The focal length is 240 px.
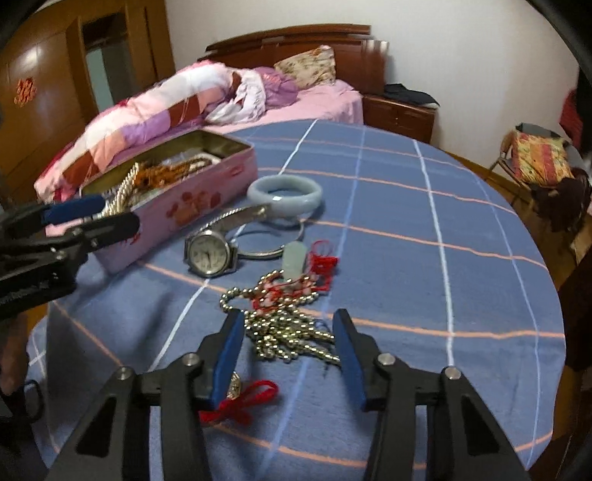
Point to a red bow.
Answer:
(241, 403)

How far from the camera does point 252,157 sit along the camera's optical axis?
9.36 inches

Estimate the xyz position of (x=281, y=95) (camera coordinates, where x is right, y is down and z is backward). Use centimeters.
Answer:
(-7.1, -78.9, -109.8)

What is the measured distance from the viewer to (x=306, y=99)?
4.148ft

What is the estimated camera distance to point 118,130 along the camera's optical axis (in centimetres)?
66.8

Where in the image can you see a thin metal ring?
(270, 243)

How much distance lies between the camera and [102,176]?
222mm

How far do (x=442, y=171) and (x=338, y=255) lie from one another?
22.4 cm

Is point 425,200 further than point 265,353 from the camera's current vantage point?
Yes

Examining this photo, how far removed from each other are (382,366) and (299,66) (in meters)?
1.887

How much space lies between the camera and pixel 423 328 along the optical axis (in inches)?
5.15

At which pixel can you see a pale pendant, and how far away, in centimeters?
[294, 260], 17.0 centimeters

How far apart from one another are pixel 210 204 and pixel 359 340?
195mm

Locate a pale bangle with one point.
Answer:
(285, 195)

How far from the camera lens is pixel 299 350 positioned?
127 millimetres

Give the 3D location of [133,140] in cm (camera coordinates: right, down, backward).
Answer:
(-66.1, -42.9, -73.2)

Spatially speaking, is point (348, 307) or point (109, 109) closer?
point (348, 307)

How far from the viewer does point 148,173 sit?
25.0 cm

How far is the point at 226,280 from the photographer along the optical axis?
16.9 centimetres

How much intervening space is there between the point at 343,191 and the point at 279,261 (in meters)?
0.113

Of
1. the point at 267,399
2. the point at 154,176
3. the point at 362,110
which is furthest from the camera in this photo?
the point at 362,110

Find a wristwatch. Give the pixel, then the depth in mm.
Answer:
(212, 254), 169 mm
